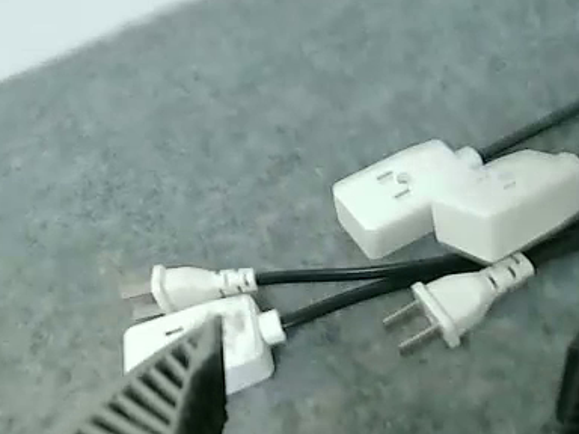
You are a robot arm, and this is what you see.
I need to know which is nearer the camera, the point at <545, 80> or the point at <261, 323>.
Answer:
The point at <261, 323>
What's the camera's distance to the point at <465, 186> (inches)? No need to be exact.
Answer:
9 in
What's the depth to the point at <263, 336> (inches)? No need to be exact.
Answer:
9 in
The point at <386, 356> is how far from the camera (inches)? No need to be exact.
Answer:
9 in
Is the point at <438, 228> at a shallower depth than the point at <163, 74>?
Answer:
Yes
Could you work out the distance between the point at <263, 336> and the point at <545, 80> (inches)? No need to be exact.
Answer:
6 in
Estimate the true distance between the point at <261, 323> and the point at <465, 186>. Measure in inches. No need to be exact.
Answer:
3 in
